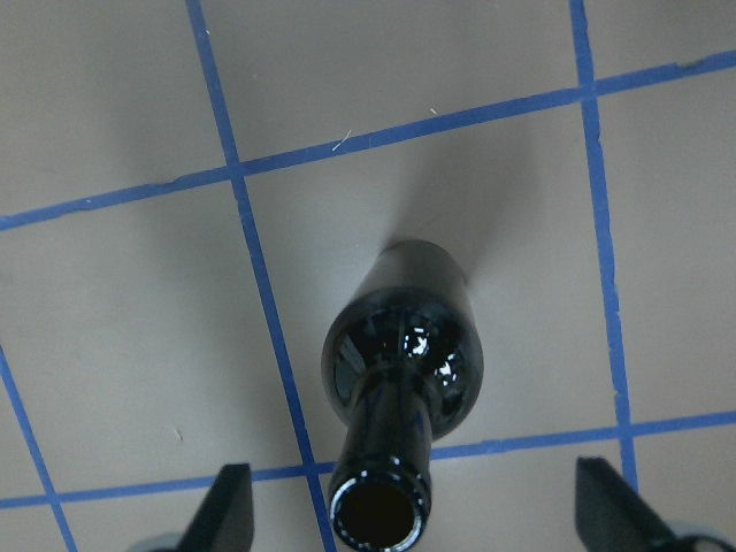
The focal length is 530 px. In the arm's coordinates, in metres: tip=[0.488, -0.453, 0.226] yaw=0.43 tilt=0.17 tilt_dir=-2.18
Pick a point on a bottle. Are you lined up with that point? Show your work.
Bottle: pixel (403, 355)
Spot straight below the gripper: (411, 472)
Gap right in the image ≈ -0.008 m
Gap up in the image ≈ 0.019 m
Image right, in the arm's axes = (cos(yaw), sin(yaw)) = (cos(0.43), sin(0.43)) = (0.909, 0.417)
Image up, in the arm's axes = (-sin(yaw), cos(yaw)) = (-0.417, 0.909)
Move = gap right · image right + gap up · image up = -0.008 · (0.909, 0.417) + 0.019 · (-0.417, 0.909) = (-0.015, 0.014) m
Target = tip + move = (0.488, -0.453) + (-0.015, 0.014) = (0.473, -0.439) m
Length of the move = √((-0.015)² + 0.014²) = 0.021 m
Lined up (within 0.02 m)? 0.021 ≥ 0.02, so no
